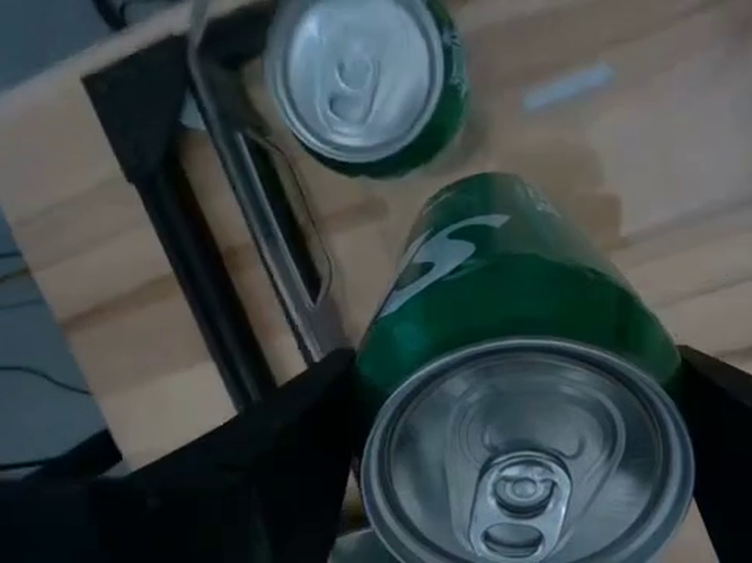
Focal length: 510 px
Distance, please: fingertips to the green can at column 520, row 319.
1.5 in
